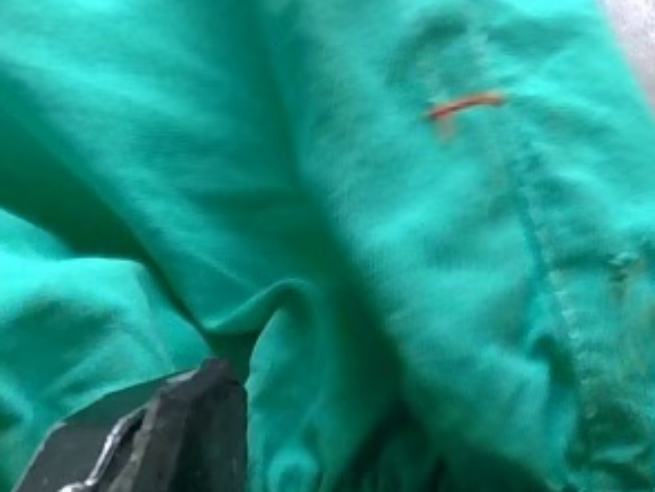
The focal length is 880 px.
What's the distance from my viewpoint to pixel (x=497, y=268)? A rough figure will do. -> around 0.10 m
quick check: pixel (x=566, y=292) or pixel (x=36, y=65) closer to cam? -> pixel (x=566, y=292)
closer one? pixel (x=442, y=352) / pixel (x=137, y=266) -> pixel (x=442, y=352)
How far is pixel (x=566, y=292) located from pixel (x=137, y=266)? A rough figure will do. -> around 0.06 m
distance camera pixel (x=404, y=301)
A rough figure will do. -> around 0.09 m
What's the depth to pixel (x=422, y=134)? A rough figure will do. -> around 0.10 m
